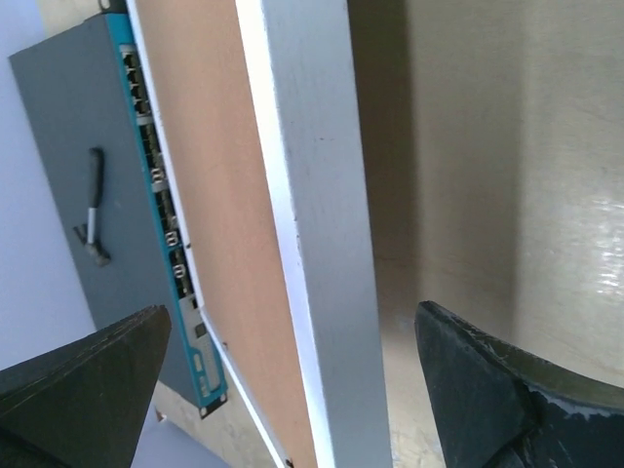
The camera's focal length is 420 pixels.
**Question:** Please verify whether the lens is less than 30 cm from pixel (88, 95).
1: Yes
2: No
**Answer:** 2

**Question:** What's the camera's distance to pixel (502, 448)?
1: 5.1 cm
2: 3.2 cm
3: 8.0 cm
4: 12.7 cm
**Answer:** 3

**Question:** What is the Euclidean distance between pixel (63, 354) and pixel (502, 448)?
1: 5.6 cm
2: 9.5 cm
**Answer:** 2

**Question:** What's the depth of pixel (477, 277) in this frame?
1: 101.1 cm
2: 26.7 cm
3: 41.6 cm
4: 64.8 cm
**Answer:** 2

